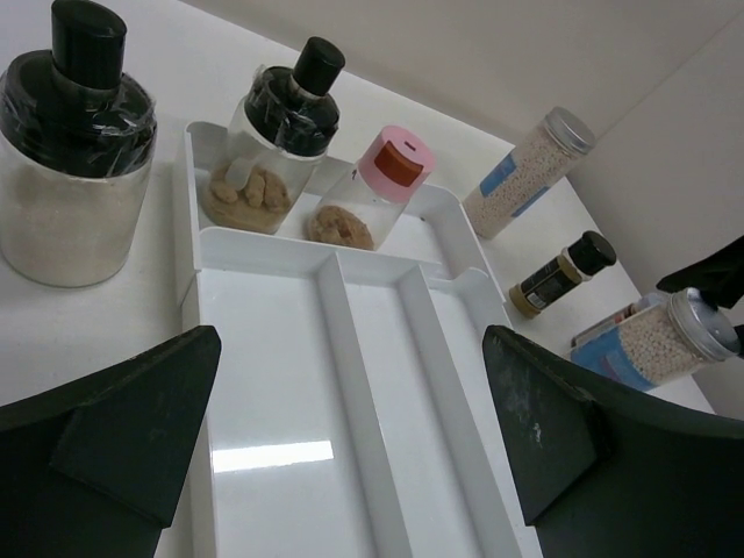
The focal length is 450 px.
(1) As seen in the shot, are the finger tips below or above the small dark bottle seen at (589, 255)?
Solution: The finger tips appear below the small dark bottle seen at (589, 255) in the shot.
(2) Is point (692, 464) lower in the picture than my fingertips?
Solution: Yes.
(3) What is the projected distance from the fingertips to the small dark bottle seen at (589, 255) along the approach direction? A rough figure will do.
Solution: The axial distance from the jaws to the small dark bottle seen at (589, 255) is 8 inches.
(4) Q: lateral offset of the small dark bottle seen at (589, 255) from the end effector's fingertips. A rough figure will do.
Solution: The horizontal offset in the image from the tool tip to the small dark bottle seen at (589, 255) is 9 inches to the right.
